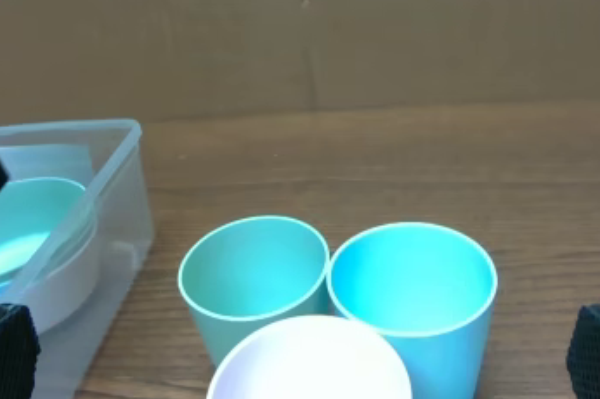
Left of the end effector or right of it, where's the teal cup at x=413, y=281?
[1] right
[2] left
1
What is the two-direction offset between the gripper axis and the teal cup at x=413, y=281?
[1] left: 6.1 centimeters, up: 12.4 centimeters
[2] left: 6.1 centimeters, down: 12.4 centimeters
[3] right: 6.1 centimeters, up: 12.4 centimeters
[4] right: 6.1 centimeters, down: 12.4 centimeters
4
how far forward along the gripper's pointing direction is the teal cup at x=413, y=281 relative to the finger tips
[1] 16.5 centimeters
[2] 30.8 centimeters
1
